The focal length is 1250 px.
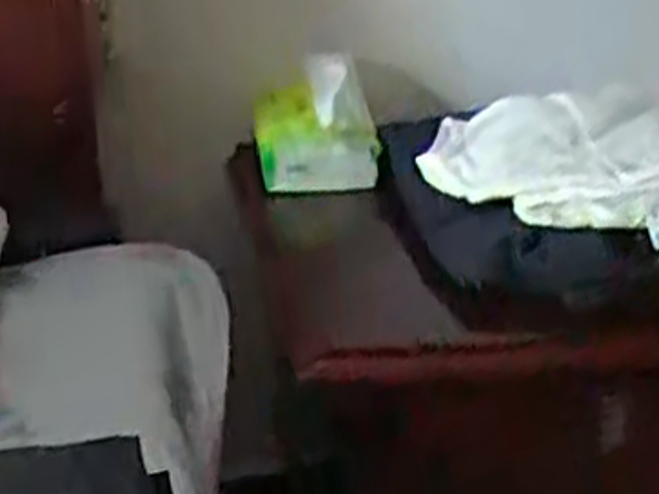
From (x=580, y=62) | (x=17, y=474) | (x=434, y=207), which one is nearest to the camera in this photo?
(x=17, y=474)

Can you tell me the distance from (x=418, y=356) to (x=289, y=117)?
1.049 feet

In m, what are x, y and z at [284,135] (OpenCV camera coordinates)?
(-0.039, -0.097, 1.078)

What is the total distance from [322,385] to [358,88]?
0.344 m

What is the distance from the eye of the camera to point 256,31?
3.500ft

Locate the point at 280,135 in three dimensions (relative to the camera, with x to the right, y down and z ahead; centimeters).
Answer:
(-4.2, -9.7, 107.9)

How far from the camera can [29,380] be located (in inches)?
35.95

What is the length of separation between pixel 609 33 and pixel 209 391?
677 millimetres

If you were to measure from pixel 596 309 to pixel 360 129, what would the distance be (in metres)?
0.295

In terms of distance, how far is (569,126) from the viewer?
41.68 inches

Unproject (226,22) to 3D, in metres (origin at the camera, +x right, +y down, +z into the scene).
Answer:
(-0.087, -0.188, 1.041)

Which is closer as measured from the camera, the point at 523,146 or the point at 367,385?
the point at 367,385

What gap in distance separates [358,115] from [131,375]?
1.010ft

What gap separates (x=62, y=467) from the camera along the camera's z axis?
622 millimetres

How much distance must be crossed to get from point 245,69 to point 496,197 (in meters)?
0.274

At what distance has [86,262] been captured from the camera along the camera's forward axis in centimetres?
98.9

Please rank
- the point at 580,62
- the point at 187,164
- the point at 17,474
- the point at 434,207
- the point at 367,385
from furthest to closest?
the point at 580,62 > the point at 187,164 > the point at 434,207 > the point at 367,385 > the point at 17,474

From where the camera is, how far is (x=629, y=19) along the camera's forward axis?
1381 mm

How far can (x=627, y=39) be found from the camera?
55.36 inches

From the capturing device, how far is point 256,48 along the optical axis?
109.3cm

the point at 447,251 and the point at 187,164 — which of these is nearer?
the point at 447,251

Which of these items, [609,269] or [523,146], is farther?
[523,146]

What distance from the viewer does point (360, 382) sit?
860 mm
